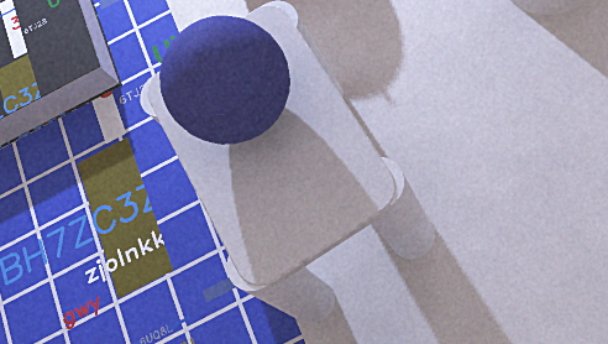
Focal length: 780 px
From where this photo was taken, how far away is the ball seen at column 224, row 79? I'd estimate 37.9 centimetres.
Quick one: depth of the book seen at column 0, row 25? It's 62.5 centimetres away.
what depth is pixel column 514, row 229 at Pixel column 514, row 229 sits about 48.2 centimetres away.
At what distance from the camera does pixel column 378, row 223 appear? The depth is 42.4 centimetres.
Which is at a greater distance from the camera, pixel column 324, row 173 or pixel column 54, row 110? Pixel column 54, row 110, by depth.
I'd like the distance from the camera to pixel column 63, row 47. Looks like 59.9 centimetres.
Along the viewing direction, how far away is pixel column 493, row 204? Pixel column 493, row 204 sits about 49.1 centimetres away.
